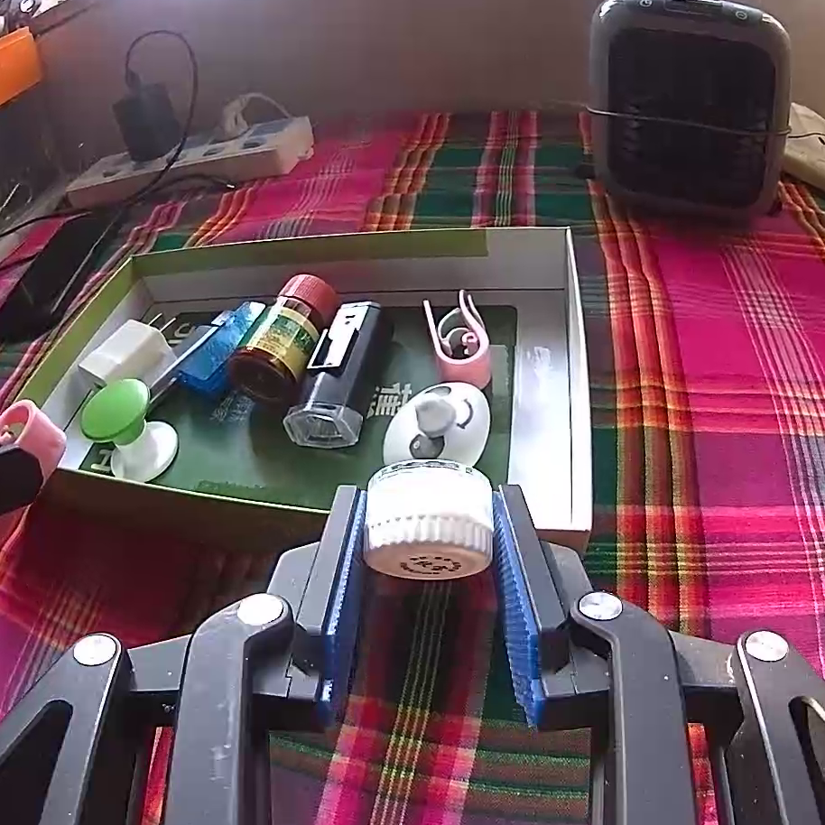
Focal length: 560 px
- Which sits closer to the camera, the small white-capped jar or the small grey heater, in this frame? Return JSON.
- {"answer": "small white-capped jar"}
- Estimate the camera's range to the plaid cloth. [cm] Return JSON.
- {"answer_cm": 20.1}
- Could you tell me the width of the small white-capped jar? [cm] Return JSON.
- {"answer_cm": 2.6}
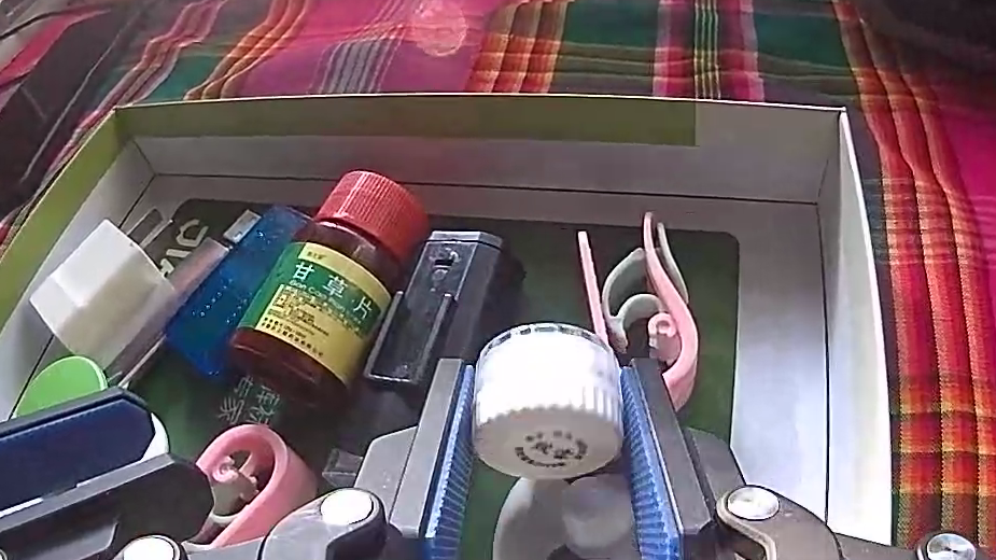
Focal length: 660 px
- Estimate the camera's range to the white cap. [cm] Return JSON.
- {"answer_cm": 10.4}
- Could you tell me the width of the white cap? [cm] Return JSON.
- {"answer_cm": 2.5}
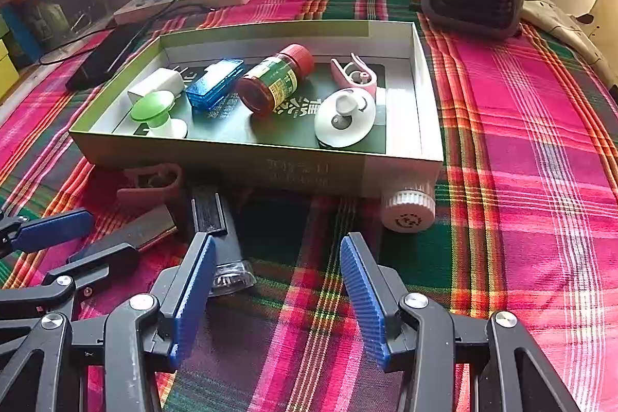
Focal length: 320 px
- Estimate the camera's range to the red-capped bottle. [cm] Return JSON.
- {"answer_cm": 20.7}
- Could you tell me the width of the red-capped bottle? [cm] Return JSON.
- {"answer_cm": 3.2}
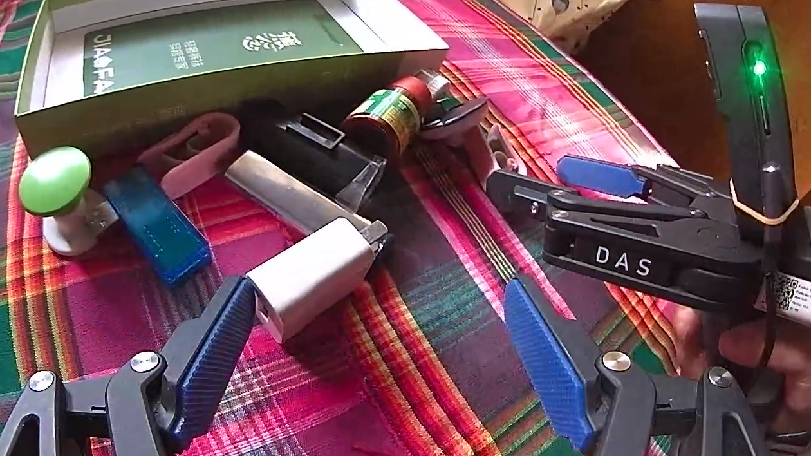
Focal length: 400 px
- Estimate the camera's range to the green knob. [cm] Return JSON.
- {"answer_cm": 11.1}
- Could you tell me the width of the black case? [cm] Return JSON.
- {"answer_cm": 2.9}
